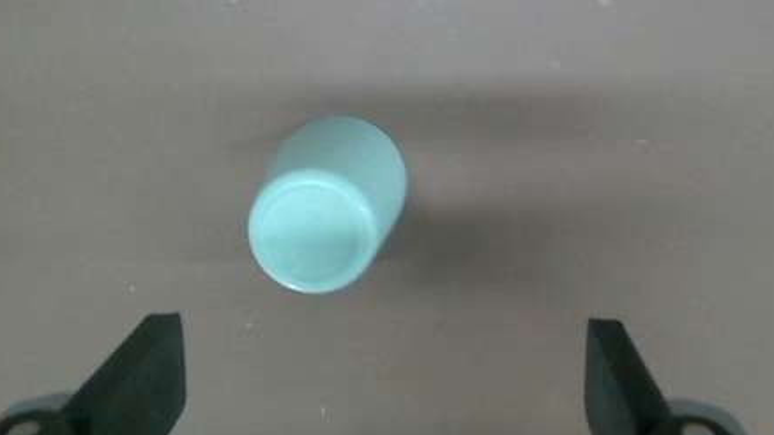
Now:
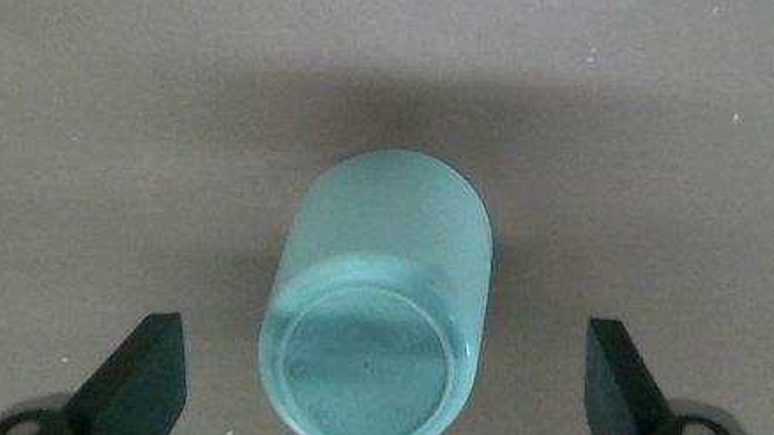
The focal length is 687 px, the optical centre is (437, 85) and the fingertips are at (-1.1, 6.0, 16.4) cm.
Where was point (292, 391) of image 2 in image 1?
[270, 255]
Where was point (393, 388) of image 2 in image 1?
[330, 245]
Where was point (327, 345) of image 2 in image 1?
[288, 226]
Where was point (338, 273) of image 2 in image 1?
[292, 182]
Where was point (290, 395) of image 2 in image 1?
[269, 258]
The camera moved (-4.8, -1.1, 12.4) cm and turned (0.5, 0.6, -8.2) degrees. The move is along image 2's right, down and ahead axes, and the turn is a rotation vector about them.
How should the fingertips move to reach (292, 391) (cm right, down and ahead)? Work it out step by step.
Match in image 1: (270, 255)
Lens distortion: small
With the camera's turn undone = (270, 255) rotated by (-0.5, -0.6, 8.2) degrees = (239, 236)
Shift in y = 236 − 391 = -155 px
Pixels from centre = 236 − 85 = 151 px
Depth = (focal length × move down − pixels from centre × move ahead) / shift = (687 × (-1.1) − 151 × 12.4) / (-155) = (-755.7 − 1872.4) / (-155) = -2628.1 / (-155) = 17.0 cm
Right of the camera = (x − centre x) × depth / focal length = (292 − 437) × 17.0 / 687 = -3.6 cm
Down from the camera = (y − centre y) × depth / focal length = (391 − 85) × 17.0 / 687 = 7.6 cm
From the fingertips = (right, down, depth) − fingertips = (-3.6, 7.6, 17.0) − (-1.1, 6.0, 16.4) = (-2.5, 1.6, 0.6) cm
Between the fingers? maybe
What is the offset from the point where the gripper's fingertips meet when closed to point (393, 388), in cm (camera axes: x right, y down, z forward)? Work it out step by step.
Match in image 1: (330, 245)
Lens distortion: small
With the camera's turn undone = (330, 245) rotated by (-0.5, -0.6, 8.2) degrees = (300, 234)
Shift in y = 234 − 388 = -154 px
Pixels from centre = 234 − 85 = 149 px
Depth = (focal length × move down − pixels from centre × move ahead) / shift = (687 × (-1.1) − 149 × 12.4) / (-154) = (-755.7 − 1847.6) / (-154) = -2603.3 / (-154) = 16.9 cm
Right of the camera = (x − centre x) × depth / focal length = (393 − 437) × 16.9 / 687 = -1.1 cm
Down from the camera = (y − centre y) × depth / focal length = (388 − 85) × 16.9 / 687 = 7.5 cm
From the fingertips = (right, down, depth) − fingertips = (-1.1, 7.5, 16.9) − (-1.1, 6.0, 16.4) = (0.0, 1.5, 0.5) cm
Between the fingers? maybe
